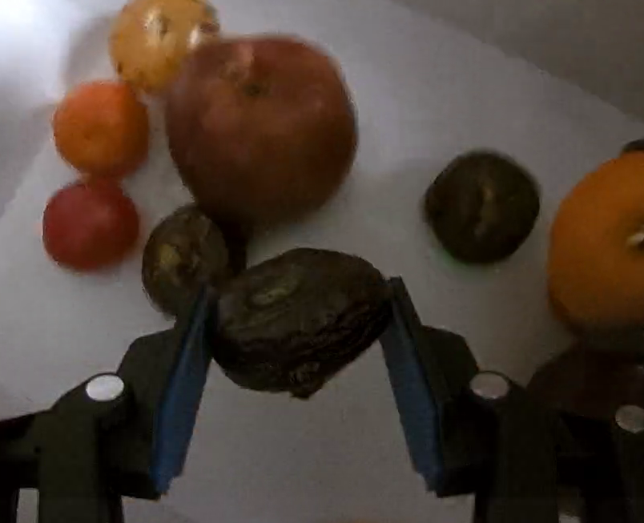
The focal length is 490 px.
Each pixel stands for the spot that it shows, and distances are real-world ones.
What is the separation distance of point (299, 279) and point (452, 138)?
119mm

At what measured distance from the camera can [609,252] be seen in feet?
0.316

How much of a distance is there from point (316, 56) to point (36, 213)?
142 mm

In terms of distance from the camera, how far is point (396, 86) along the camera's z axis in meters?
0.198

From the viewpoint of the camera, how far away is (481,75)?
7.78 inches

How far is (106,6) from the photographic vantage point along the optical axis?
19.0 cm

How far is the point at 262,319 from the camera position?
0.103 meters

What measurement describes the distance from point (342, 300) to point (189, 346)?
0.107 feet

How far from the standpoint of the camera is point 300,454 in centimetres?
18.1

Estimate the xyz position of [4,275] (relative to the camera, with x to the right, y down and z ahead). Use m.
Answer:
(-0.142, 0.012, 0.190)

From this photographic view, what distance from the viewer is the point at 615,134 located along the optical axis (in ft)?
0.631

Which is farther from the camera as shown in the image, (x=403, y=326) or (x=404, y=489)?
(x=404, y=489)

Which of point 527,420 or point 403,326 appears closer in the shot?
point 527,420

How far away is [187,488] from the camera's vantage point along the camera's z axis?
179 millimetres

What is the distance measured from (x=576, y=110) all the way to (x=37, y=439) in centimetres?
22.7

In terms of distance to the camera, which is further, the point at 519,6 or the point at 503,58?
the point at 503,58

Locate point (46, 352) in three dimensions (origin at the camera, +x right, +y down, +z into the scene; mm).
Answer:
(-116, 43, 186)

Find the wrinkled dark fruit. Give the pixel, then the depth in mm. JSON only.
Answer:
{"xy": [302, 330], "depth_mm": 101}
